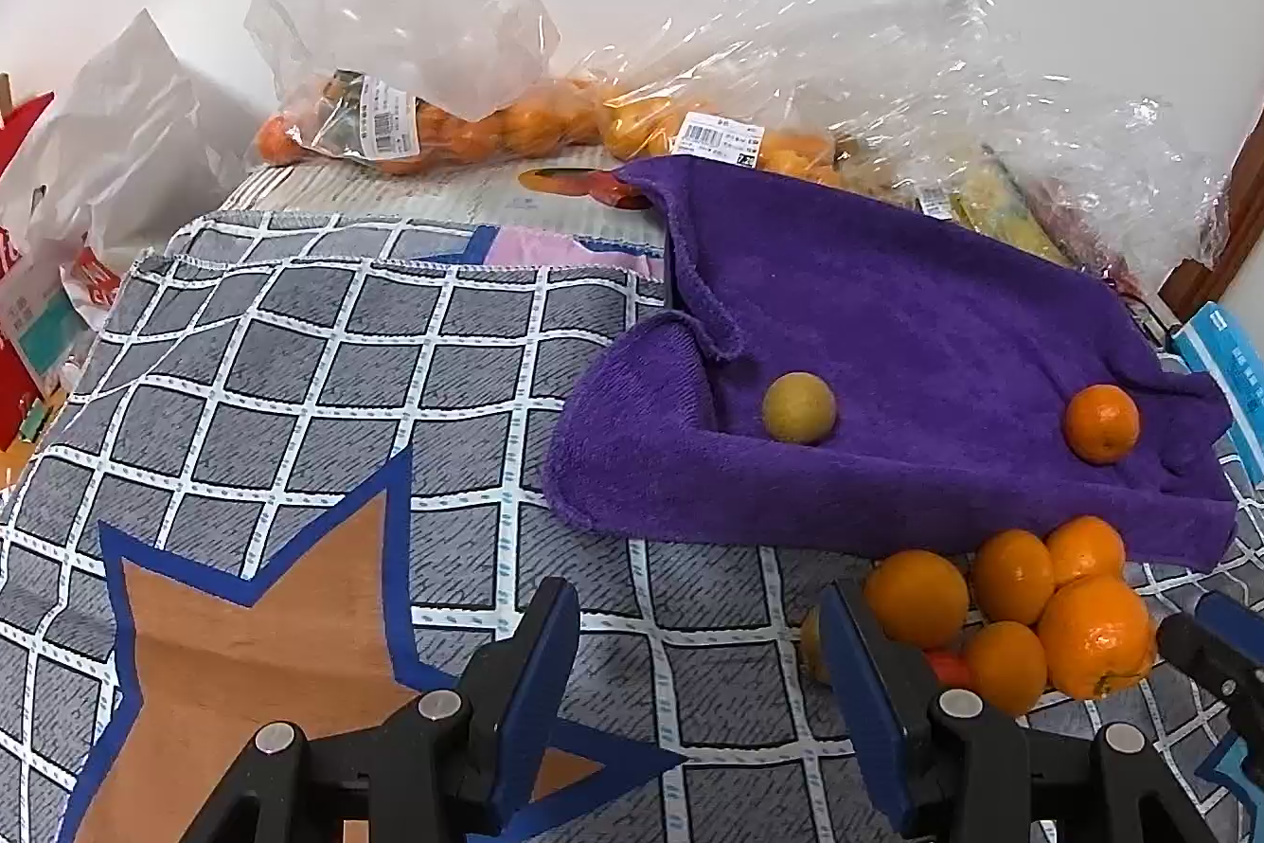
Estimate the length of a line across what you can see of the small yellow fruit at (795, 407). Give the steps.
True size ≈ 2.7 cm
Opposite edges: (762, 407), (836, 407)
Size in pixels = 836 - 762 = 74 px
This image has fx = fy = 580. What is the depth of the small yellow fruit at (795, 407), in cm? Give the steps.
Depth = focal length · true size / size in pixels = 580 · 2.7 / 74 = 21.2 cm
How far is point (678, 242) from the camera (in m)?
0.219
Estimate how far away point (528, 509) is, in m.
0.167
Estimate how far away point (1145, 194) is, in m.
0.319
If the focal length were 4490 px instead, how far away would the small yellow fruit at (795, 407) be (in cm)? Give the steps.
Depth = focal length · true size / size in pixels = 4490 · 2.7 / 74 = 163.8 cm
